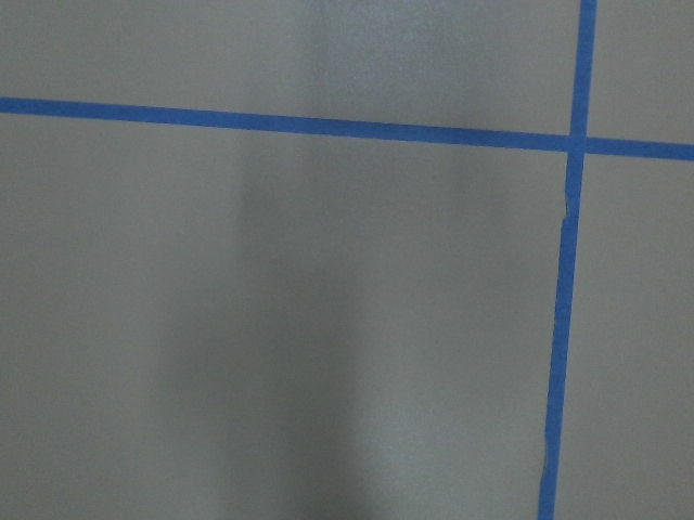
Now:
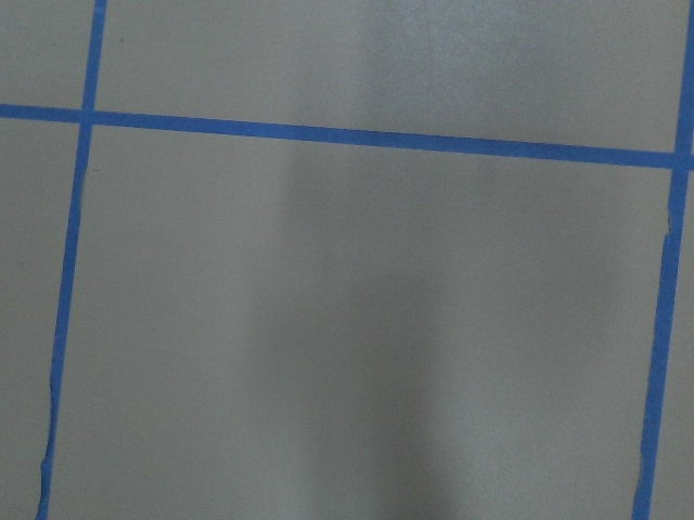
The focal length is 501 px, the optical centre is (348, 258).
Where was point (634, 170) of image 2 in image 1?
[533, 153]
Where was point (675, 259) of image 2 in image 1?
[573, 243]
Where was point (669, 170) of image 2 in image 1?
[565, 153]
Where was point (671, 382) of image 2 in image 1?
[572, 367]
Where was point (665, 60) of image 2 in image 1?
[560, 41]
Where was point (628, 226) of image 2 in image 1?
[528, 211]
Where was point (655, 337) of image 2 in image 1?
[556, 322]
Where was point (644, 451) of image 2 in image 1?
[548, 437]
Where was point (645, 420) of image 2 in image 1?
[548, 406]
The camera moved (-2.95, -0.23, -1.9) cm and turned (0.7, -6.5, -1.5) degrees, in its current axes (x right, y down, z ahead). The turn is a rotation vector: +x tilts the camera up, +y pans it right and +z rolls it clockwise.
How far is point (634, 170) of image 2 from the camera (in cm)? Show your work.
Match in image 1: (533, 153)
Lens distortion: small
Corrected for the turn = (533, 153) rotated by (-0.7, 6.5, 1.5) degrees = (603, 160)
Disparity in x = 603 − 634 = -31 px
Pixels from centre = 603 − 348 = 255 px
Depth = (focal length × move right − pixels from centre × move ahead) ÷ disparity = (501 × (-2.95) − 255 × (-1.9)) ÷ (-31) = (-1477.95 − (-484.5)) ÷ (-31) = -993.45 ÷ (-31) = 32.0 cm
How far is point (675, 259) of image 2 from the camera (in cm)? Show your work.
Match in image 1: (573, 243)
Lens distortion: small
Corrected for the turn = (573, 243) rotated by (-0.7, 6.5, 1.5) degrees = (645, 255)
Disparity in x = 645 − 675 = -30 px
Pixels from centre = 645 − 348 = 297 px
Depth = (focal length × move right − pixels from centre × move ahead) ÷ disparity = (501 × (-2.95) − 297 × (-1.9)) ÷ (-30) = (-1477.95 − (-564.3)) ÷ (-30) = -913.65 ÷ (-30) = 30.5 cm
